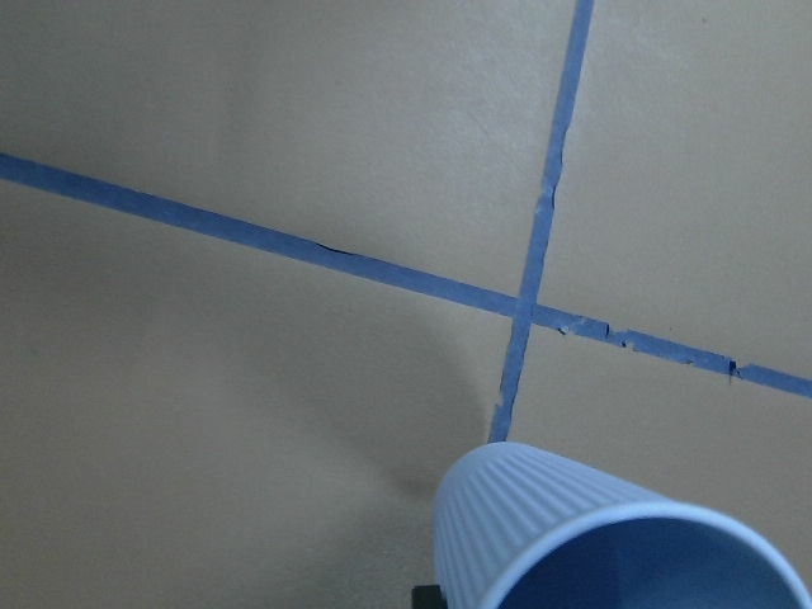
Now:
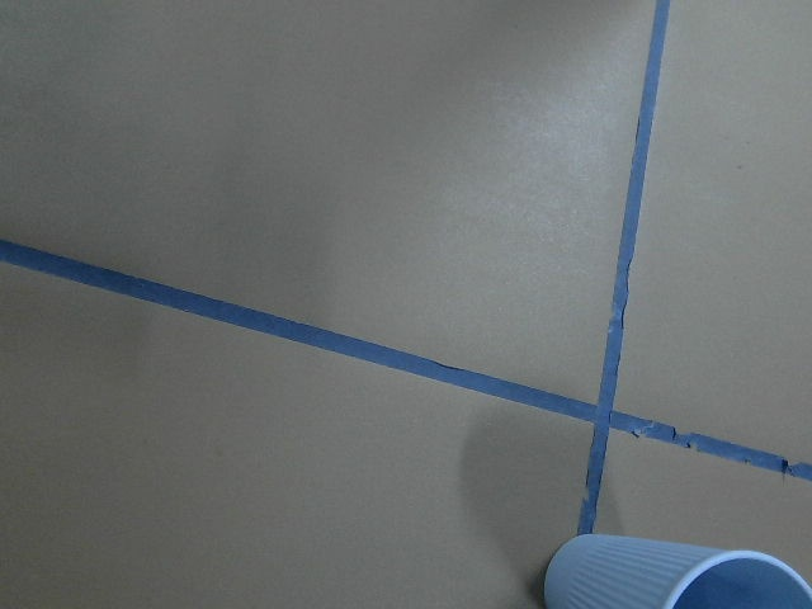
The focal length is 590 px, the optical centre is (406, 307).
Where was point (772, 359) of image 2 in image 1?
[727, 249]
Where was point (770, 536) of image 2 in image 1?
[711, 445]
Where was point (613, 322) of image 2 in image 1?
[542, 201]
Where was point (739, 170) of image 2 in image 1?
[704, 23]
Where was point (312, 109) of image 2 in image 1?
out of view
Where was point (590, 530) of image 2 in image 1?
[503, 439]
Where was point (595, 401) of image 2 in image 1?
[516, 293]
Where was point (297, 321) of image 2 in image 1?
[141, 190]
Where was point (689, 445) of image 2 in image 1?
[624, 344]
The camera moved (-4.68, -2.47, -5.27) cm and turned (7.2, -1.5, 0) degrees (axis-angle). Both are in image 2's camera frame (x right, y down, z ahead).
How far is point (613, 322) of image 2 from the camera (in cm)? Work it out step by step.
Same point in image 1: (542, 201)
Lens distortion: small
Corrected for the turn = (542, 201) rotated by (-7.2, 1.5, 0) degrees = (556, 276)
Parallax in x = 556 - 613 = -57 px
Pixels from centre = 556 - 406 = 150 px
Depth = (focal length * move right - pixels from centre * move ahead) / parallax = (590 * (-4.68) - 150 * (-5.27)) / (-57) = (-2761.2 - (-790.5)) / (-57) = -1970.7 / (-57) = 34.6 cm
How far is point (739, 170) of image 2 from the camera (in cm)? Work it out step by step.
Same point in image 1: (704, 23)
Lens distortion: small
Corrected for the turn = (704, 23) rotated by (-7.2, 1.5, 0) degrees = (708, 106)
Parallax in y = 106 - 170 = -64 px
Pixels from centre = 106 - 307 = -201 px
Depth = (focal length * move down - pixels from centre * move ahead) / parallax = (590 * (-2.47) - (-201) * (-5.27)) / (-64) = (-1457.3 - 1059.27) / (-64) = -2516.57 / (-64) = 39.3 cm
